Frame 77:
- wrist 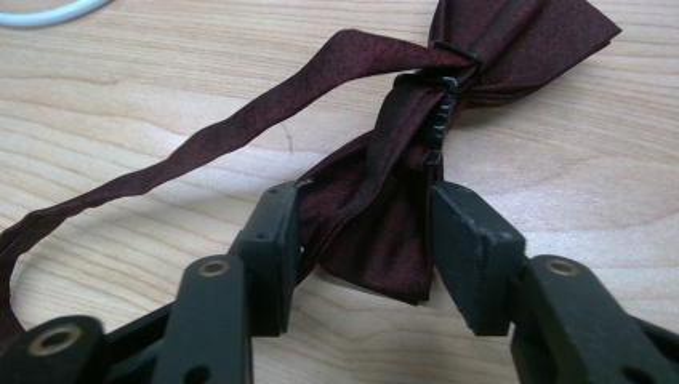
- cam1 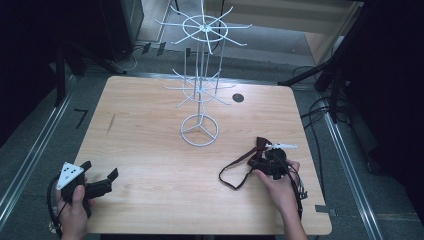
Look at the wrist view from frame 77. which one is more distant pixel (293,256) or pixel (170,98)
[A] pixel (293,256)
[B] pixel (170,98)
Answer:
[B] pixel (170,98)
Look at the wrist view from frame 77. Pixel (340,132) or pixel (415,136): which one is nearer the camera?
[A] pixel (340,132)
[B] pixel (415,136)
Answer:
[B] pixel (415,136)
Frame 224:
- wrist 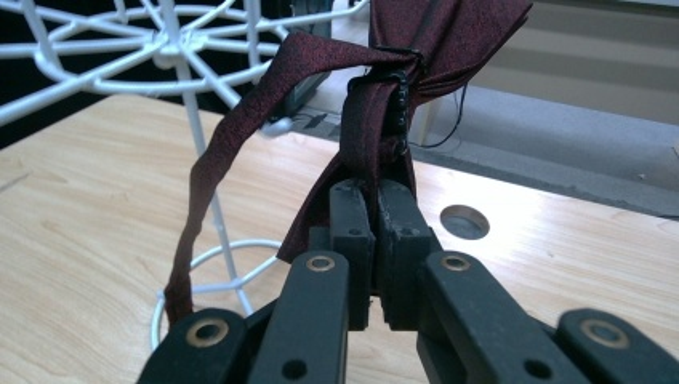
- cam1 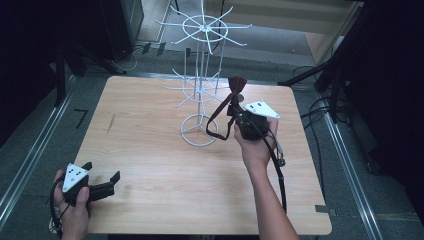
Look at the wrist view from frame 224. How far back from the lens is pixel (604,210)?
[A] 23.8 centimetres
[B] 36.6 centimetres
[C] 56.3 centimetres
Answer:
[B] 36.6 centimetres
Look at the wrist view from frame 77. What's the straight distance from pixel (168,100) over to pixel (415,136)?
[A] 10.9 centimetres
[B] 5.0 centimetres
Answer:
[A] 10.9 centimetres
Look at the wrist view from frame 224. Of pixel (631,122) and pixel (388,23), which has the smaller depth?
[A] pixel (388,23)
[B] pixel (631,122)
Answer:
[A] pixel (388,23)
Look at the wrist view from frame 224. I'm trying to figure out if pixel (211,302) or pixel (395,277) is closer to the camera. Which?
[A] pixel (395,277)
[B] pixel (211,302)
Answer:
[A] pixel (395,277)
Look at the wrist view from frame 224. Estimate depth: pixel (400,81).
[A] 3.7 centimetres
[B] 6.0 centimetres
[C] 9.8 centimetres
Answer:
[C] 9.8 centimetres
